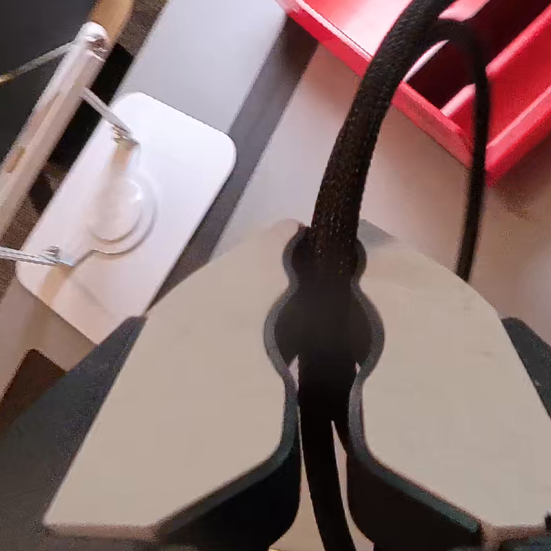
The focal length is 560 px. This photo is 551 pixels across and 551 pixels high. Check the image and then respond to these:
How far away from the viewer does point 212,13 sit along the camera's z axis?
0.57 m

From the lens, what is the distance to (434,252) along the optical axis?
16.56 inches

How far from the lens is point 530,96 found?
410 millimetres

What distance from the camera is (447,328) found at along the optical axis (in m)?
0.09

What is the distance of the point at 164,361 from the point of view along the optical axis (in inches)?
3.47

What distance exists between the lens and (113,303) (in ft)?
1.75

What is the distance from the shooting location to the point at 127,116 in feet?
1.90

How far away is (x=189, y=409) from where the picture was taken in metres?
0.08
